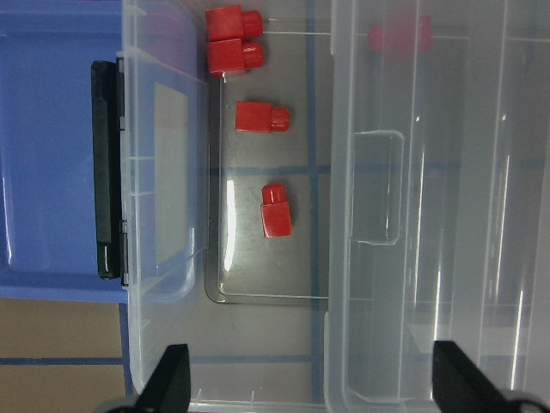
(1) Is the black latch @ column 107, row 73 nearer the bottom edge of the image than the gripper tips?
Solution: no
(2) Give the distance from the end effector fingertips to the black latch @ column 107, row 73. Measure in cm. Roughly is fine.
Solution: 26
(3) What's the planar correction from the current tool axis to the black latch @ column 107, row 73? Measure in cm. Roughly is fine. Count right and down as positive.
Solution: (-15, -14)
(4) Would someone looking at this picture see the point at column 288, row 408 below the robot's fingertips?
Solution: yes
